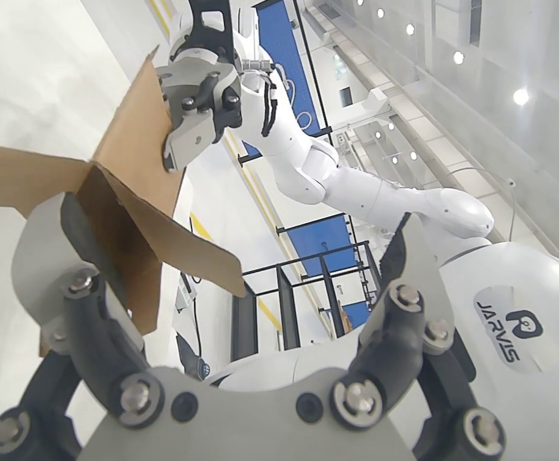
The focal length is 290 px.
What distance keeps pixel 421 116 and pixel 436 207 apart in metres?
5.67

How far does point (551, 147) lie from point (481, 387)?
440.4cm

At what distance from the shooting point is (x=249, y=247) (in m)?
3.05

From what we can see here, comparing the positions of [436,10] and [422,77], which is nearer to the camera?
[436,10]

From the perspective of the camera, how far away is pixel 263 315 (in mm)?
2809

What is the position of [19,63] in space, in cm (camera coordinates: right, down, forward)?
(-30.8, -19.6, 28.9)

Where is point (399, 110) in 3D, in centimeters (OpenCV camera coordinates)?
(225.8, -224.7, 546.2)

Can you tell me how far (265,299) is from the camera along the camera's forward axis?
9.704 ft

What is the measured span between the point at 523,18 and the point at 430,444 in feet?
15.23

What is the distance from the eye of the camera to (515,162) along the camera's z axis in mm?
3980

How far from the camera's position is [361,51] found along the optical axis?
19.108 feet

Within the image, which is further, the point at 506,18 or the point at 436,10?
the point at 436,10

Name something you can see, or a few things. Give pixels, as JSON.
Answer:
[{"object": "carton", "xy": [122, 216]}]

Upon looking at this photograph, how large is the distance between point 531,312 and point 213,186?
8.094ft

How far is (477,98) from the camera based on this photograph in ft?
13.63

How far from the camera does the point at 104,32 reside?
153.9 centimetres

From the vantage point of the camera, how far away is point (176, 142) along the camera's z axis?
0.17m

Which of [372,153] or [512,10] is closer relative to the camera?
[512,10]
